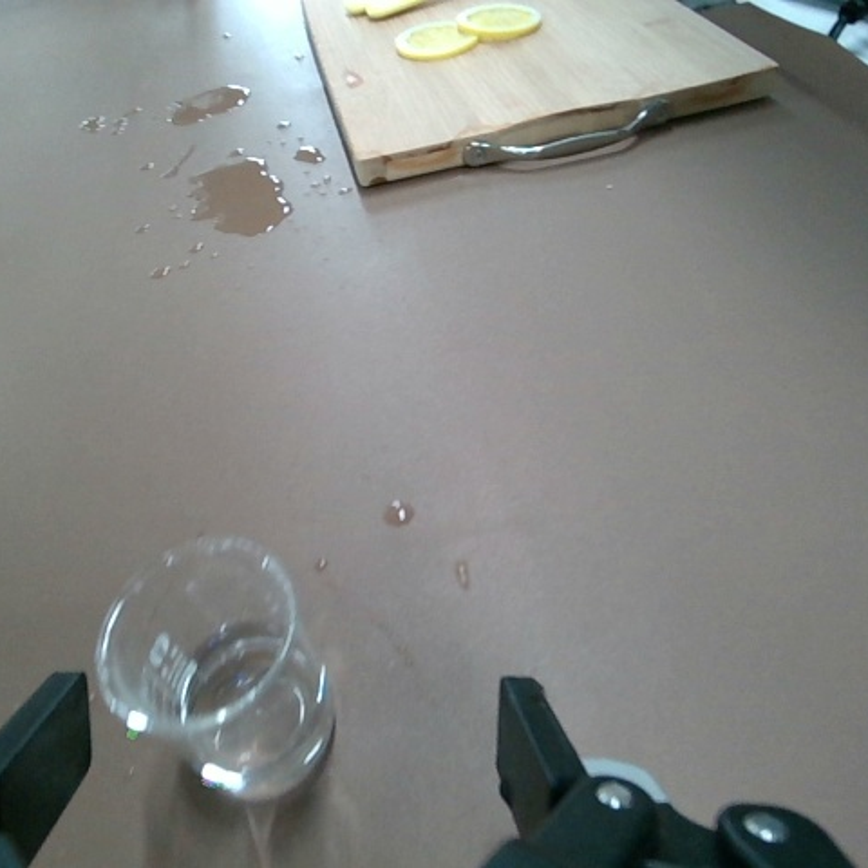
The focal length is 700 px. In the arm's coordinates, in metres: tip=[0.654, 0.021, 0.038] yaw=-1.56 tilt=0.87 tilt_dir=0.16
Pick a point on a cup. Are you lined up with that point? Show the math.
Cup: pixel (210, 669)
Where the gripper would land, going straight down: (335, 752)
Error right in the image: about -0.039 m
Error up in the image: about 0.027 m
Image right, in the arm's axes = (cos(yaw), sin(yaw)) = (cos(-1.56), sin(-1.56)) = (0.011, -1.000)
Image up, in the arm's axes = (-sin(yaw), cos(yaw)) = (1.000, 0.011)
Move = error right * image right + error up * image up = -0.039 * (0.011, -1.000) + 0.027 * (1.000, 0.011) = (0.027, 0.039) m
Target = tip + move = (0.654, 0.021) + (0.027, 0.039) = (0.681, 0.060) m
Distance to move = sqrt(0.027^2 + 0.039^2) = 0.047 m
Lined up (within 0.02 m)? 0.047 >= 0.02, so no
